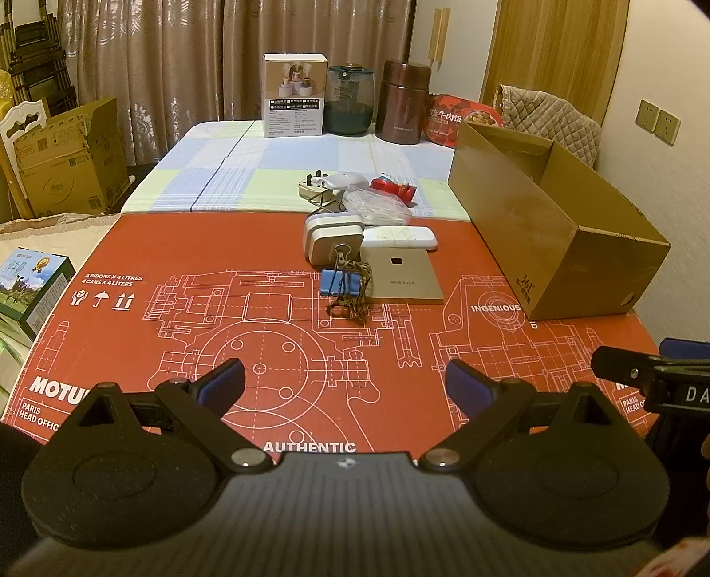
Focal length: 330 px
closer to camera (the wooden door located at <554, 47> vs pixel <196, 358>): pixel <196, 358>
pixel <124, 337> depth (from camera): 0.27 m
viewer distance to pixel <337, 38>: 1.24 m
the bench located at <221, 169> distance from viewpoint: 0.55 m
